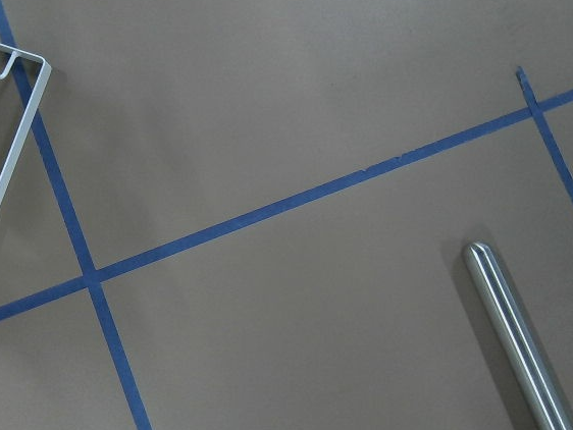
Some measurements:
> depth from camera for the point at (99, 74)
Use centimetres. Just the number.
38.0
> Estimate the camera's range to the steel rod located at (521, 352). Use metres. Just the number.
0.383
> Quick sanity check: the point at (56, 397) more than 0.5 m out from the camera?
no
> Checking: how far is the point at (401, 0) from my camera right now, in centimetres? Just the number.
42.0
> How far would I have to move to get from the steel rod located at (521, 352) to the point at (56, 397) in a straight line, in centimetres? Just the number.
36.0
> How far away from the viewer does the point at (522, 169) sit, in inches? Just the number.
16.4
